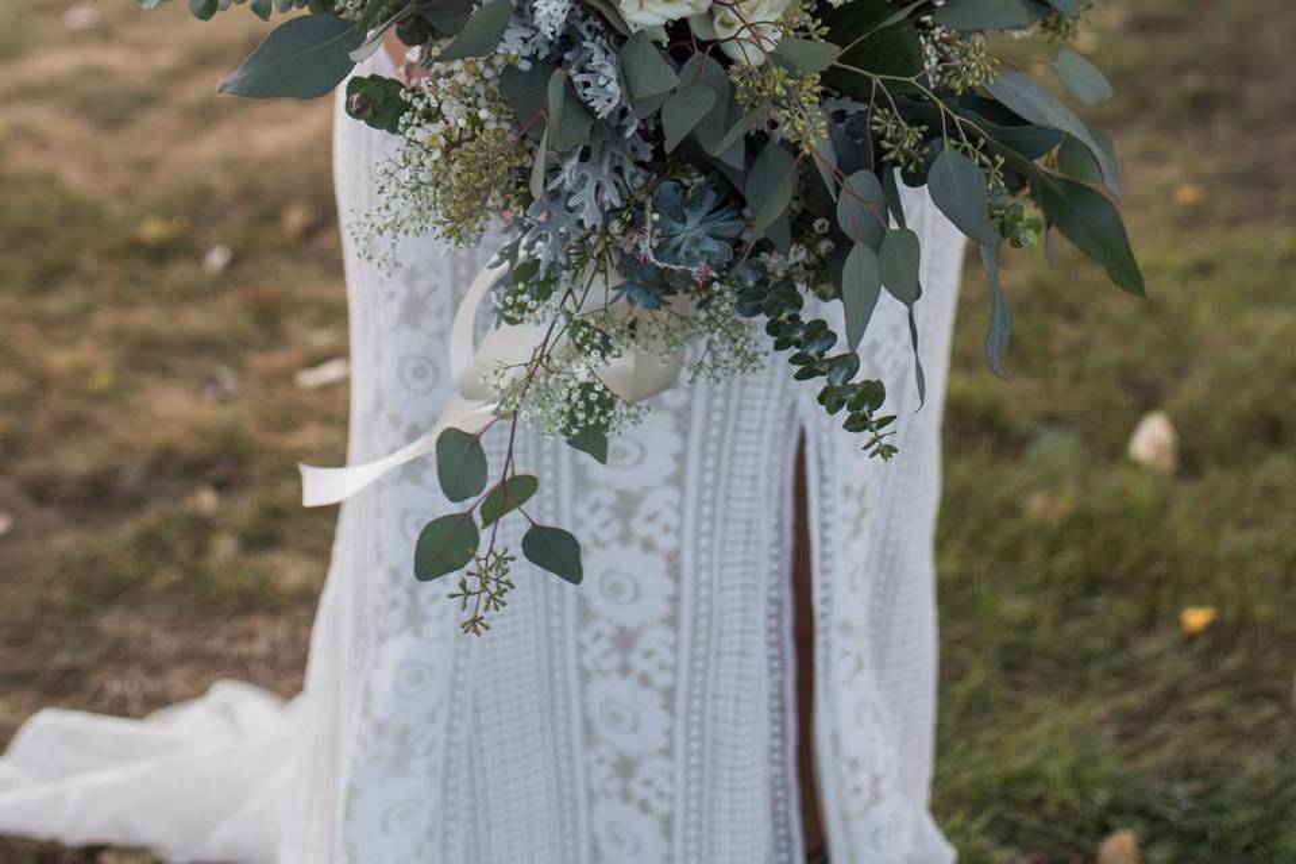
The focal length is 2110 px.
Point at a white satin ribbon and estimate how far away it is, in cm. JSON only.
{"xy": [479, 393], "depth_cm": 135.4}
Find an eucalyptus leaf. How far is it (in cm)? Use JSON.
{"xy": [299, 60], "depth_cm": 115.3}
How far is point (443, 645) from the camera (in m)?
1.497
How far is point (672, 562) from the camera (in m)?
1.492
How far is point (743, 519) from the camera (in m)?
1.483
